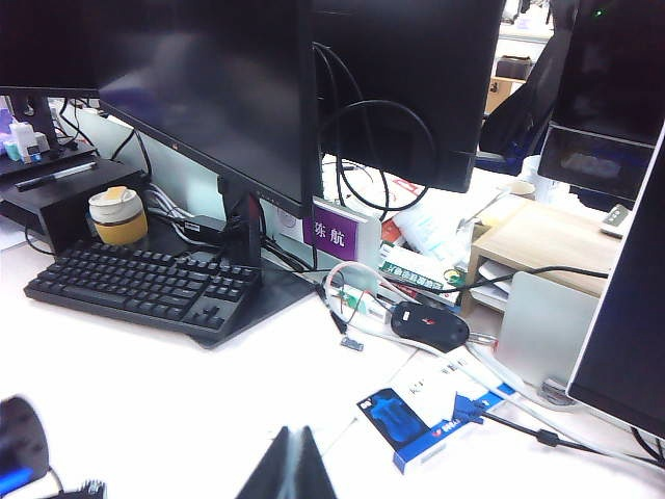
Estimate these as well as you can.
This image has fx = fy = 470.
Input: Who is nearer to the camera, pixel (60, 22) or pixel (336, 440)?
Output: Pixel (336, 440).
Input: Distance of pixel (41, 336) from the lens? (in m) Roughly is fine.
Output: 0.71 m.
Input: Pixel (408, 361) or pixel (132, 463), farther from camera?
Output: Pixel (408, 361).
